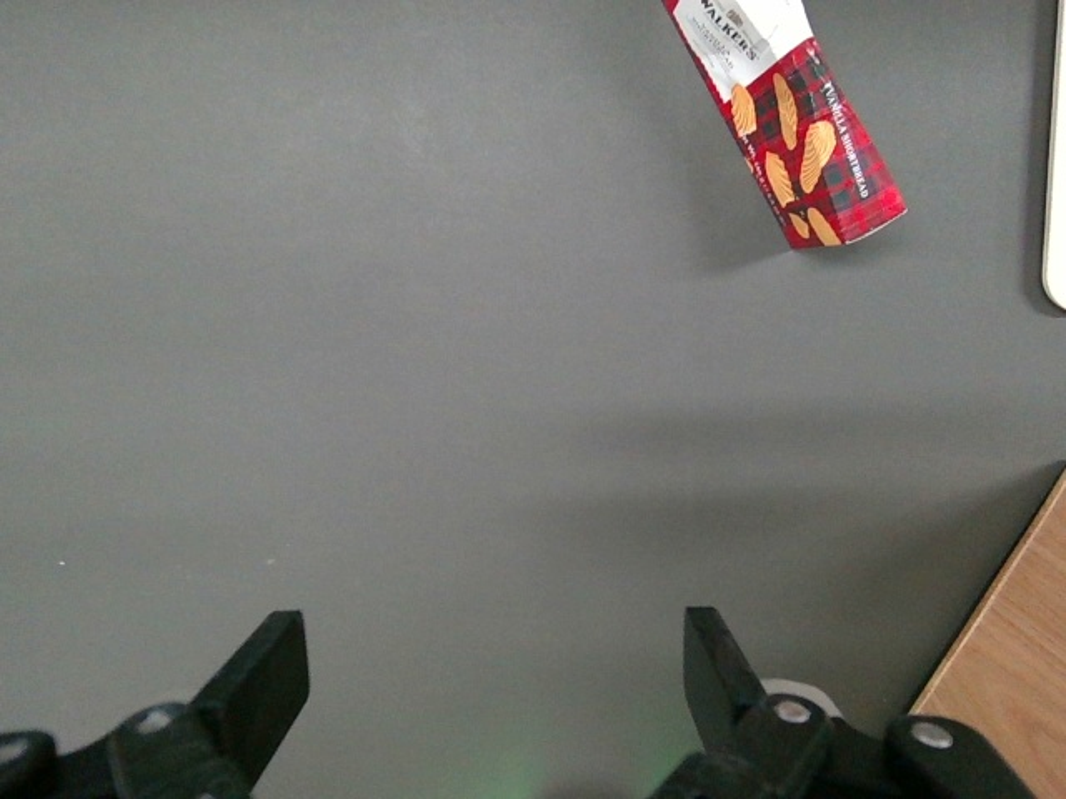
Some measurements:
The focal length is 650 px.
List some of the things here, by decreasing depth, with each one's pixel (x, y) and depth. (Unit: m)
brown wooden board: [1003, 676], 0.502 m
red tartan cookie box: [806, 148], 0.403 m

